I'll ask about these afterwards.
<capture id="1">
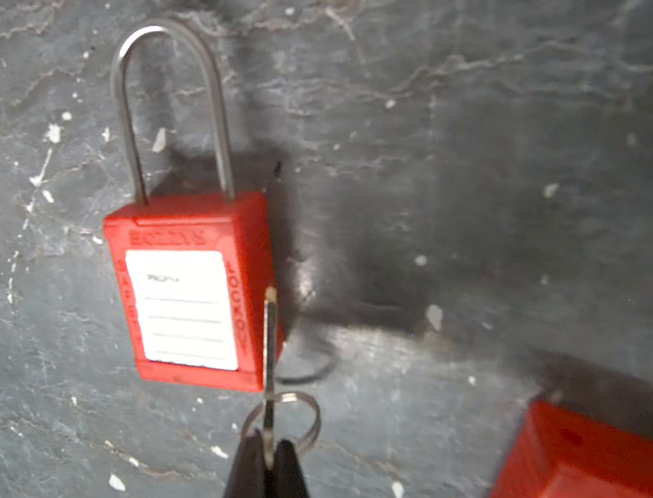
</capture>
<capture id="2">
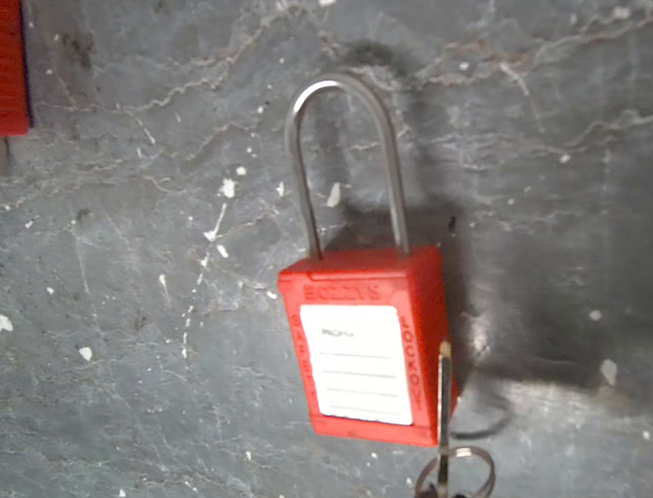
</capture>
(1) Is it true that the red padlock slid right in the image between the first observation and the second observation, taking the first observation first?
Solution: yes
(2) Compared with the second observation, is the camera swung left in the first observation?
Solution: no
